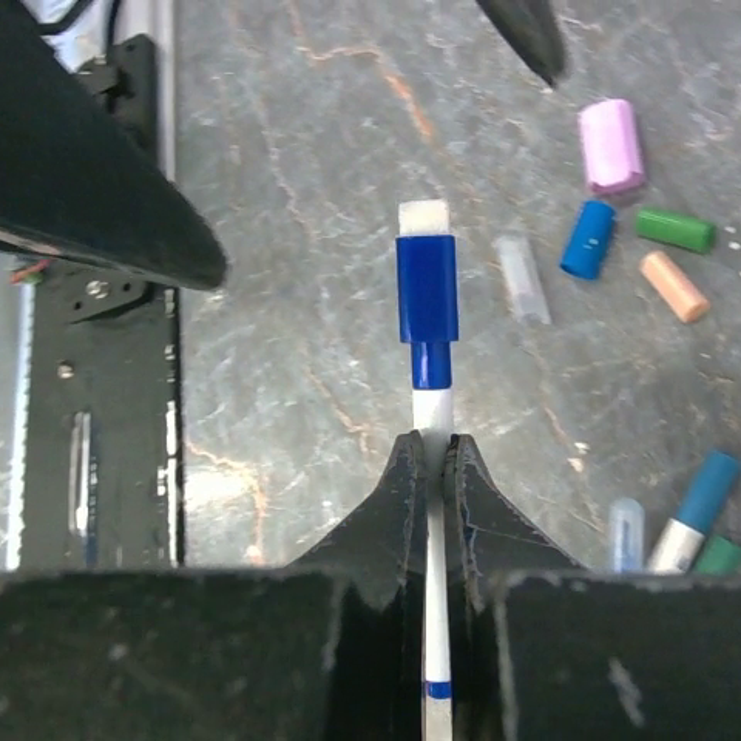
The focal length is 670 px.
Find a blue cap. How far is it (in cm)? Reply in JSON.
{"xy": [588, 240], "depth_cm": 28.5}
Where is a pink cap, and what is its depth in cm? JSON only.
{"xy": [612, 150], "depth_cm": 28.6}
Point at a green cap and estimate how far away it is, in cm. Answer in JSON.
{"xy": [666, 227], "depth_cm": 27.7}
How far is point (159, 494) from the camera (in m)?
0.36
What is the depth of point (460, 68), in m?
0.35
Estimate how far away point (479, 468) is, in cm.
11.7
